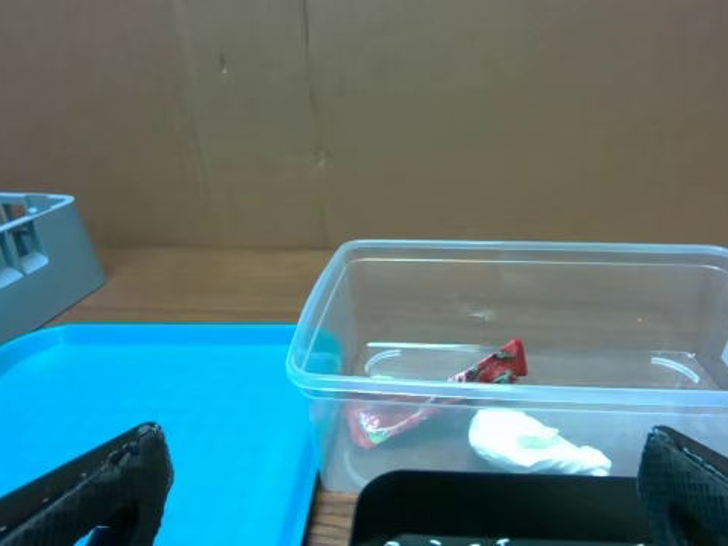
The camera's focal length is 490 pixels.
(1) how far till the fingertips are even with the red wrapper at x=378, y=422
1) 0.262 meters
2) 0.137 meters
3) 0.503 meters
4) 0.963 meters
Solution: 2)
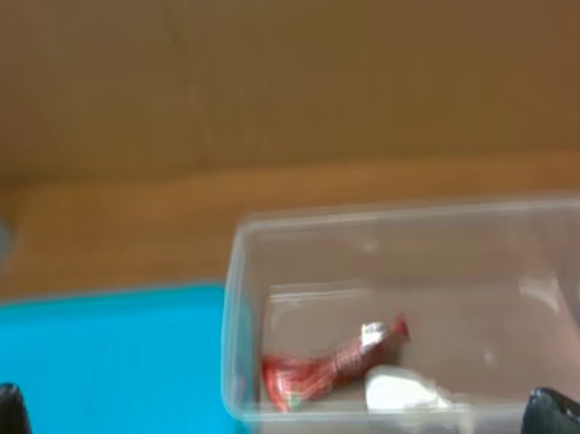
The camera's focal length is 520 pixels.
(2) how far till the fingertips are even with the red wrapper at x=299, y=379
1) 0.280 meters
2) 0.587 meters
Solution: 1)
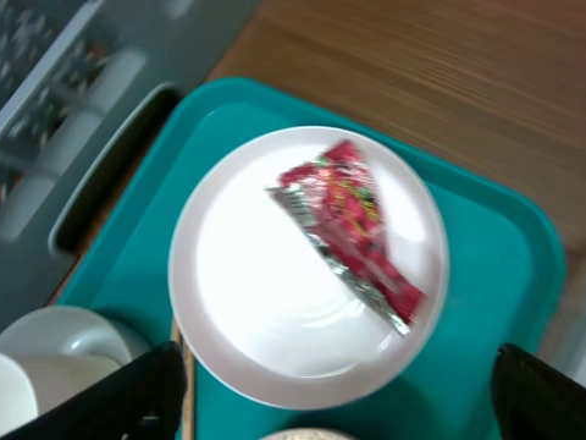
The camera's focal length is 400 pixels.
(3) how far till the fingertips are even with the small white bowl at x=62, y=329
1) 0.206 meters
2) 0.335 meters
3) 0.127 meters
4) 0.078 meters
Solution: 3)
